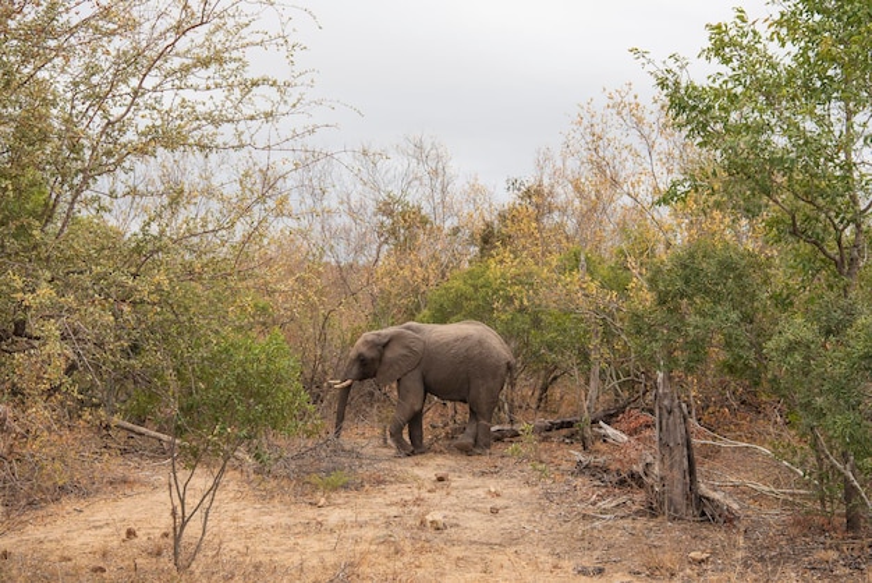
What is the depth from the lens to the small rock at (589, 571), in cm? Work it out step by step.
Opposite edges: (574, 570), (605, 570)
Physical span parallel to the image plane ≈ 29.9 cm
Span in the image = 605 - 574 = 31 px
Focal length ≈ 860 px
Depth = focal length × physical span / span in the image = 860 × 29.9 / 31 = 829.5 cm
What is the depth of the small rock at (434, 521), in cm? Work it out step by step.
Opposite edges: (420, 520), (448, 525)
Physical span parallel to the image plane ≈ 32.2 cm
Span in the image = √((448 - 420)² + (525 - 520)²) = 28 px
Depth = focal length × physical span / span in the image = 860 × 32.2 / 28 = 989.0 cm
